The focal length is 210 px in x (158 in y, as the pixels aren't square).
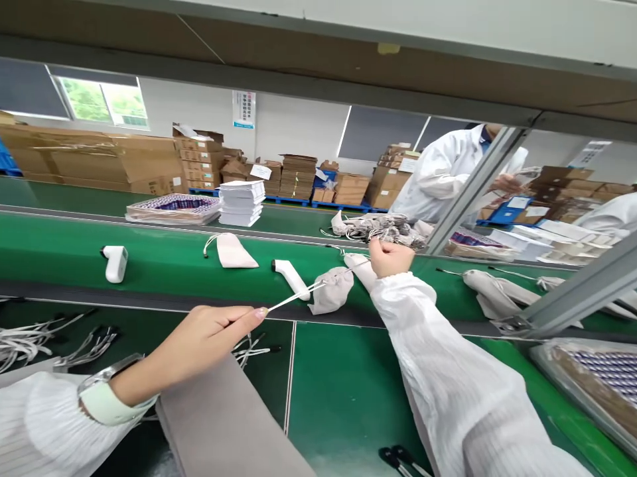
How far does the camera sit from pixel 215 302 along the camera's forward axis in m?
0.316

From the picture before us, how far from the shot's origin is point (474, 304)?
0.509 metres

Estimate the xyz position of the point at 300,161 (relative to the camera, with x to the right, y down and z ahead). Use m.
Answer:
(-0.233, -1.291, 2.611)

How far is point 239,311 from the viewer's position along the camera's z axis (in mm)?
188

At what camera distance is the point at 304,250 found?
64.9 cm

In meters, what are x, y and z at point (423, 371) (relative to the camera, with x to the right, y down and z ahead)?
(0.119, 0.204, 0.244)

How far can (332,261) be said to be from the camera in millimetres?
580

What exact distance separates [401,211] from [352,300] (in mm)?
767

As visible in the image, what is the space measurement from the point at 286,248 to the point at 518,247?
2.403 feet

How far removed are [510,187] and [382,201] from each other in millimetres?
2119

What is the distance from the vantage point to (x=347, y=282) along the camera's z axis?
10.69 inches

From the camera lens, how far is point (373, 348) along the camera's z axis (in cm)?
31.4

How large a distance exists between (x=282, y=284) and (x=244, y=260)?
12.6cm

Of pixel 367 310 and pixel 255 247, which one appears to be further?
pixel 255 247

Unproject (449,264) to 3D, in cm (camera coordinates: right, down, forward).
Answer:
(39.2, 10.3, 65.4)

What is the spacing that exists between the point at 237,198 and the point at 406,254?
514 millimetres

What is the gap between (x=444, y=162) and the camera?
0.798m

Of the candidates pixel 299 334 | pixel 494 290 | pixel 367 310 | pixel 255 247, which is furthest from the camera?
pixel 255 247

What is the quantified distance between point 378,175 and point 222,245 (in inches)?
107.23

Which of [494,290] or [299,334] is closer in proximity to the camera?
[299,334]

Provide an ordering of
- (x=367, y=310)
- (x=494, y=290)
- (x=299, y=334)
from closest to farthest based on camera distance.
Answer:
(x=299, y=334), (x=367, y=310), (x=494, y=290)

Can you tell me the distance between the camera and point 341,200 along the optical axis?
109.23 inches
